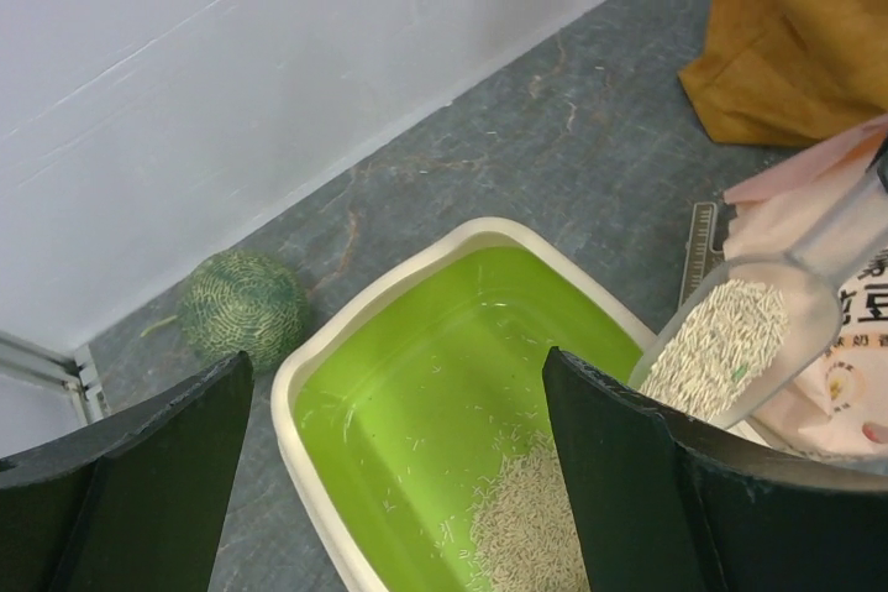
Euclidean distance to the litter box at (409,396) from fingertips ... 14 in
the translucent scoop distance from fingertips ... 8 in
